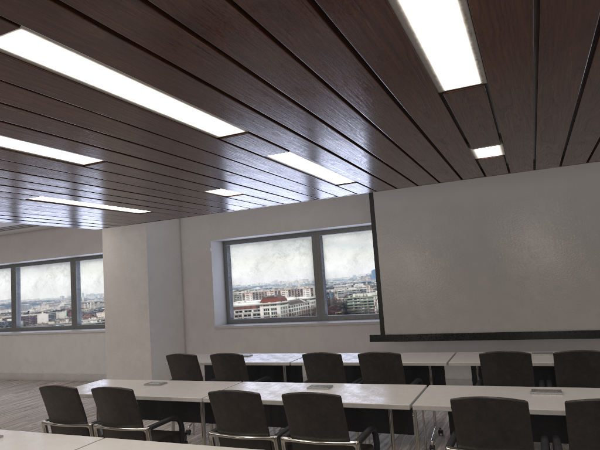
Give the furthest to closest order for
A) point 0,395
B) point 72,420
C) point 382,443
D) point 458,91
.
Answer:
1. point 0,395
2. point 382,443
3. point 72,420
4. point 458,91

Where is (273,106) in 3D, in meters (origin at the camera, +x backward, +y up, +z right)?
(-2.62, 0.60, -0.13)

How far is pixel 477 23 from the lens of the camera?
6.17ft

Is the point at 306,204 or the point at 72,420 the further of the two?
the point at 306,204

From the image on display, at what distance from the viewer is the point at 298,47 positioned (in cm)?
197

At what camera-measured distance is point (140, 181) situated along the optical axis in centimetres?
422

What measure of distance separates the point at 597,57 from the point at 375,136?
1.34 meters

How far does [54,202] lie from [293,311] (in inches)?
176

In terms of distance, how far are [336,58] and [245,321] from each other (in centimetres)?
712

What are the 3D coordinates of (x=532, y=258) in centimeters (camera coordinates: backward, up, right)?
(-610, -39, 273)

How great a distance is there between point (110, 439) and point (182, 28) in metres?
2.25

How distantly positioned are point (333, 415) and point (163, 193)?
2.69 metres

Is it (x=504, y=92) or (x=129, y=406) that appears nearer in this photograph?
(x=504, y=92)

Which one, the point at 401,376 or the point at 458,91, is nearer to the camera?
the point at 458,91

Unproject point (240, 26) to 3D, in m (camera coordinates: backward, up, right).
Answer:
(-1.78, 0.68, -0.20)

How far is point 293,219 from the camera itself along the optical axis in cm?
810

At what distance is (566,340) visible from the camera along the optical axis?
6.45m

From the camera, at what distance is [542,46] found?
6.96 feet

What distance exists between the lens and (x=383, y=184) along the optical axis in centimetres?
514

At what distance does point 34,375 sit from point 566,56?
35.2 feet

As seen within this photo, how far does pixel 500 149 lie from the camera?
13.1 feet

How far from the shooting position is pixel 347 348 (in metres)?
7.60

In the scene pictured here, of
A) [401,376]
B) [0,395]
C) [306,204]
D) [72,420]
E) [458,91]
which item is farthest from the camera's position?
[0,395]
